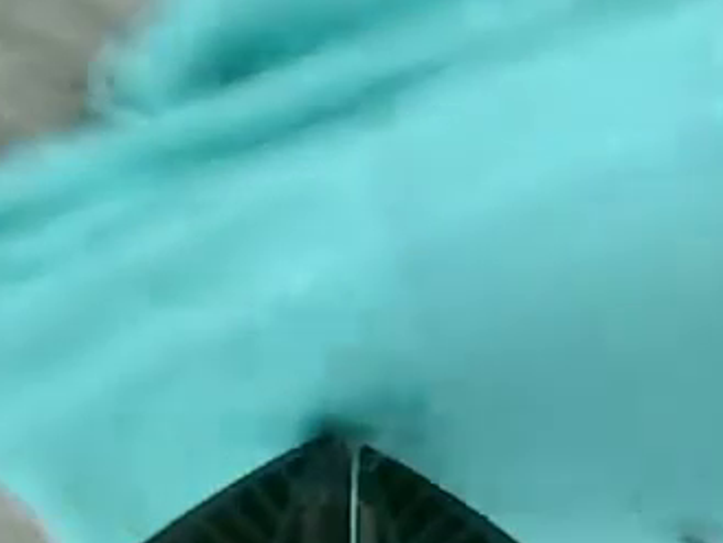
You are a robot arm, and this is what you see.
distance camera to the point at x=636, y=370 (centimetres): 13.6
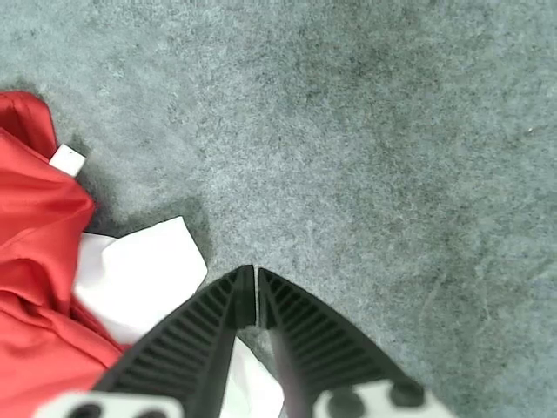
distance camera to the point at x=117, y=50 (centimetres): 22.5
